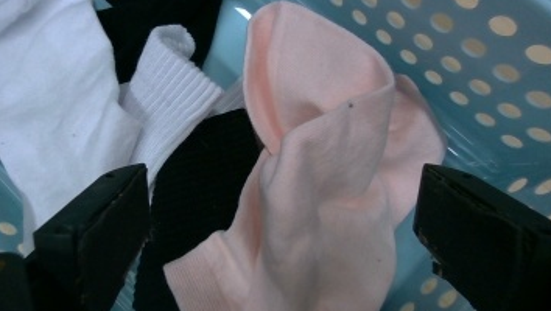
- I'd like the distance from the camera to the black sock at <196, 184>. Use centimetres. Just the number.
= 15.0
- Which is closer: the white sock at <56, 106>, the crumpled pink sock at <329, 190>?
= crumpled pink sock
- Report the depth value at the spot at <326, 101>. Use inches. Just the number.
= 5.7
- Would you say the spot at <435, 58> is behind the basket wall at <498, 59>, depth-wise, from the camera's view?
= yes
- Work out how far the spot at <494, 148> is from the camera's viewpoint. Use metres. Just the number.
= 0.170
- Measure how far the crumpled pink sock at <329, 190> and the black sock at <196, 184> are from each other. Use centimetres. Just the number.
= 5.9
